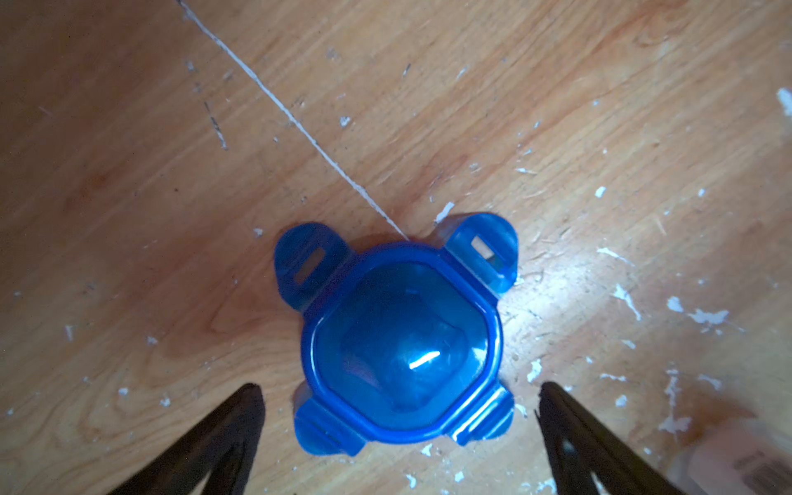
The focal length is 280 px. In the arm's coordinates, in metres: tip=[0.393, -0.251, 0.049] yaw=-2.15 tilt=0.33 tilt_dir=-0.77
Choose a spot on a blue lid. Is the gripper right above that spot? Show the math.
Blue lid: pixel (402, 332)
Going straight down, the gripper lands at: (397, 359)
Error right in the image ~ 0.002 m
Error up in the image ~ 0.011 m
Image right, in the arm's axes = (cos(yaw), sin(yaw)) = (cos(-2.15), sin(-2.15)) = (-0.547, -0.837)
Image up, in the arm's axes = (-sin(yaw), cos(yaw)) = (0.837, -0.547)
Move = error right * image right + error up * image up = 0.002 * (-0.547, -0.837) + 0.011 * (0.837, -0.547) = (0.008, -0.008) m
New position = tip + move = (0.393, -0.251) + (0.008, -0.008) = (0.401, -0.259) m
Length of the move = sqrt(0.008**2 + (-0.008)**2) = 0.011 m
Lined up (within 0.02 m)? 0.011 < 0.02, so yes
